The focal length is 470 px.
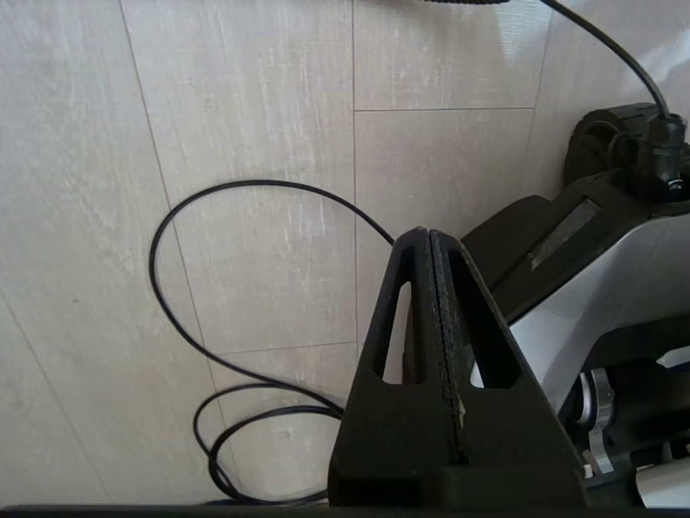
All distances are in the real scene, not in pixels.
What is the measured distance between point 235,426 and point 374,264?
348 millimetres

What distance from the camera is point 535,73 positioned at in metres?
0.49

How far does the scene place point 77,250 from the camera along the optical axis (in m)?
0.55

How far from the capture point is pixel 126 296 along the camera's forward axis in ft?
1.92

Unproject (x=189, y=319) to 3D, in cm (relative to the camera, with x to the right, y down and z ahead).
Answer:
(-19.6, 7.7, 61.4)

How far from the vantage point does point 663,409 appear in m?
0.47

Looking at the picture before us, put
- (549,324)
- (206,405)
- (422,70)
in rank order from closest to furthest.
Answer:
(549,324) < (422,70) < (206,405)

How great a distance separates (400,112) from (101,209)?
33.7 cm

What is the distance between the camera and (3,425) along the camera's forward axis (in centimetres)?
67.5

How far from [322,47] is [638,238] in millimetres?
329

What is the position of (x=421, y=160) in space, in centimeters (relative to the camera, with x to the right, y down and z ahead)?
(8.8, -11.2, 52.9)

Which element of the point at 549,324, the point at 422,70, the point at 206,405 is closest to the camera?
the point at 549,324

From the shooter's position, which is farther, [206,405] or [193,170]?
[206,405]

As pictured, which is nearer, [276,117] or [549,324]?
[549,324]

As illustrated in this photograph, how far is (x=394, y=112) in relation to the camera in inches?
19.55

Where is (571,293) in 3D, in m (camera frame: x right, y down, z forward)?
(0.166, 0.026, 0.331)

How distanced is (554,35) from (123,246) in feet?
1.71

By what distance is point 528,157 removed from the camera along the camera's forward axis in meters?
0.54

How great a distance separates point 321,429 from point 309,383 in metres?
0.10

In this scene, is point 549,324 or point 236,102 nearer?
point 549,324

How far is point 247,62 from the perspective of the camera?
1.507 feet

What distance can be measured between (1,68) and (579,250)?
0.52 metres

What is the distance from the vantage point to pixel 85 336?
0.61 metres
